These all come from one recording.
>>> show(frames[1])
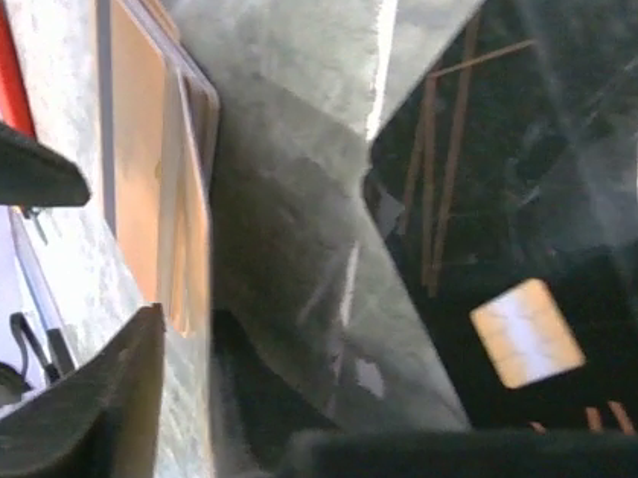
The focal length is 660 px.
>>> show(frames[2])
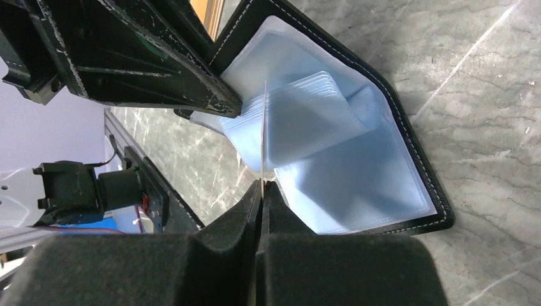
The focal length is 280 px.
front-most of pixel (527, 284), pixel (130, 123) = Pixel (527, 284)
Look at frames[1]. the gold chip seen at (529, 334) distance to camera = 6.7 cm
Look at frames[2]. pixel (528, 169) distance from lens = 10.9 cm
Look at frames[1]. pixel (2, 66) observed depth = 36.7 cm
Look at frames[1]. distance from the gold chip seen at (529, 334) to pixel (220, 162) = 9.2 cm
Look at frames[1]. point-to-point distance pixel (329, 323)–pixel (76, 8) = 16.6 cm
